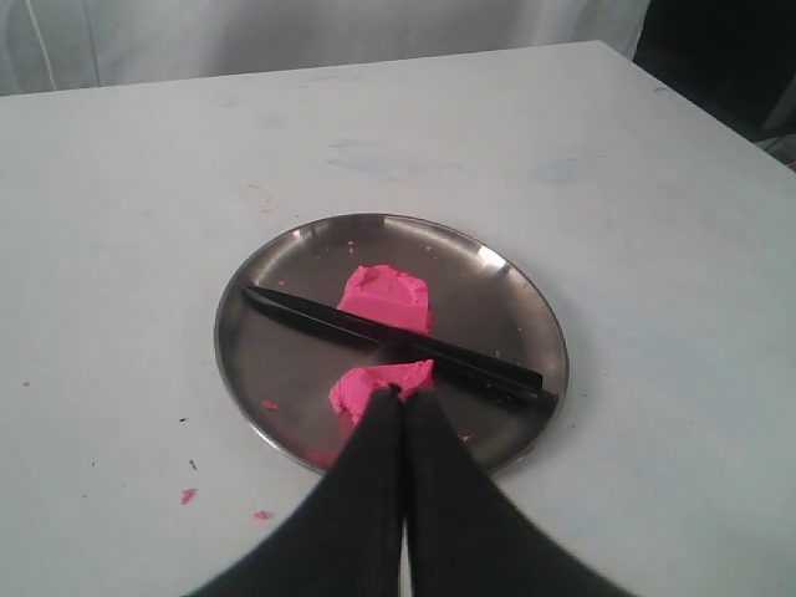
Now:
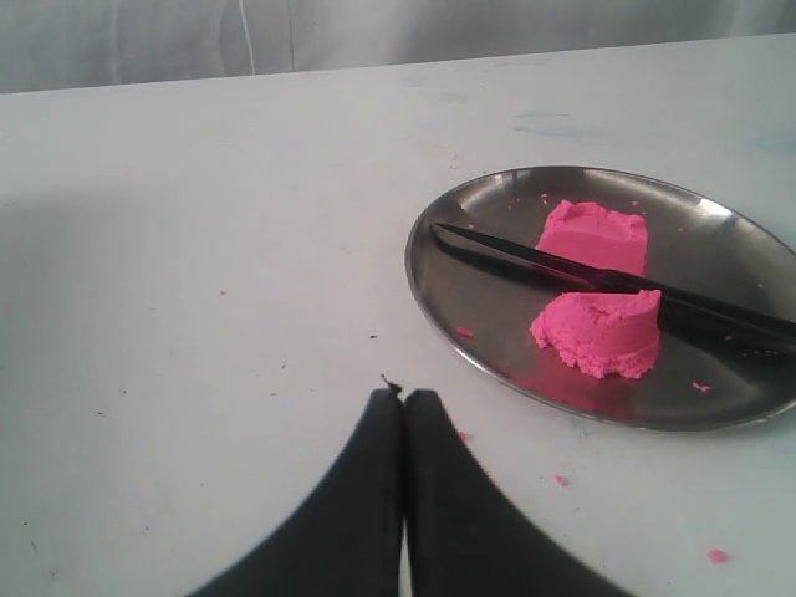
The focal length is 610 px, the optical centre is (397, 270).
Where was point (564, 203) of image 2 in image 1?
[360, 269]
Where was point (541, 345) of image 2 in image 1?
[338, 411]
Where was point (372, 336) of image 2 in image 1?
[182, 419]
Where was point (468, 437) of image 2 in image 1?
[268, 515]
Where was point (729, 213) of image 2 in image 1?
[503, 262]
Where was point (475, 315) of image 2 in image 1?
[281, 385]
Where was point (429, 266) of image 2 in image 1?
[239, 333]
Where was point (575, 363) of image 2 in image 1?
hidden
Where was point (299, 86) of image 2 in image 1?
[102, 104]
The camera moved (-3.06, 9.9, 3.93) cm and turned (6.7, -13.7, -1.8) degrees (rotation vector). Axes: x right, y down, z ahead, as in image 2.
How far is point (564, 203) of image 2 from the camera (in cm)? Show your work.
In image 1: (360, 269)
Lens distortion: small
Corrected for the turn = (360, 269) rotated by (-6.7, 13.7, 1.8) degrees = (506, 343)
Shift in y = 343 − 203 = 140 px
Pixels from centre = 343 − 270 = 73 px
Depth = (focal length × move down − pixels from centre × move ahead) / shift = (610 × 9.9 − 73 × 3.93) / 140 = (6039 − 286.89) / 140 = 5752.11 / 140 = 41.1 cm
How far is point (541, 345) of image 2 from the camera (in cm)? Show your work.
In image 1: (338, 411)
Lens distortion: small
Corrected for the turn = (338, 411) rotated by (-6.7, 13.7, 1.8) degrees = (480, 490)
Shift in y = 490 − 345 = 145 px
Pixels from centre = 490 − 270 = 220 px
Depth = (focal length × move down − pixels from centre × move ahead) / shift = (610 × 9.9 − 220 × 3.93) / 145 = (6039 − 864.6) / 145 = 5174.4 / 145 = 35.7 cm
